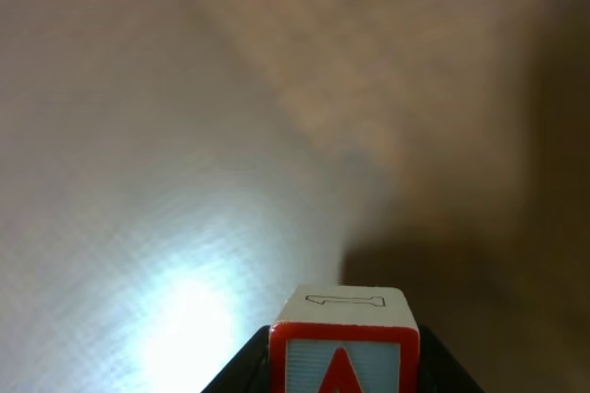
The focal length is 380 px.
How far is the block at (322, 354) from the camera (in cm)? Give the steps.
Real size ≈ 2.9 cm
Edges: (270, 354), (418, 354)
Size in the image = 418 - 270 = 148 px
Depth = focal length × real size / size in the image = 380 × 2.9 / 148 = 7.4 cm
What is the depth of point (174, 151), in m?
0.129
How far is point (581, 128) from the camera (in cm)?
12.1
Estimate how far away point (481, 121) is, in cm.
12.3
